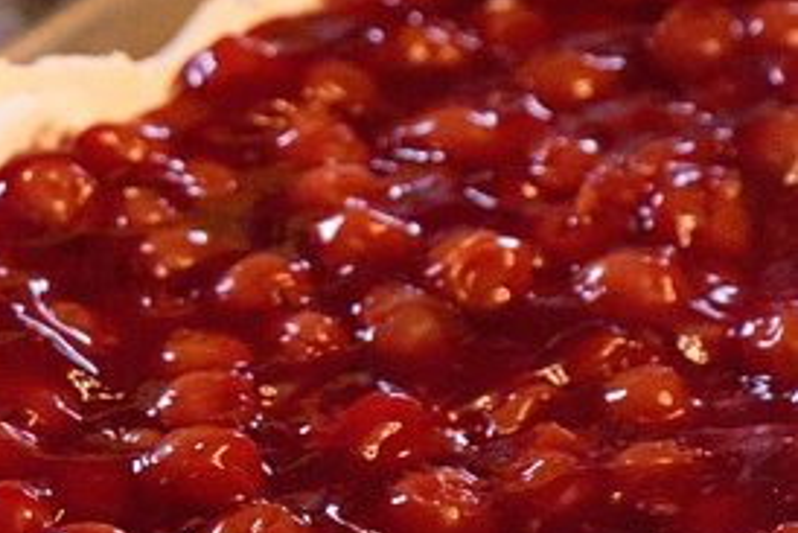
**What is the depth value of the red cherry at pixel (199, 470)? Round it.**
73 centimeters

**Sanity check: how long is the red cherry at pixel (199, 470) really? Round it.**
2 centimeters

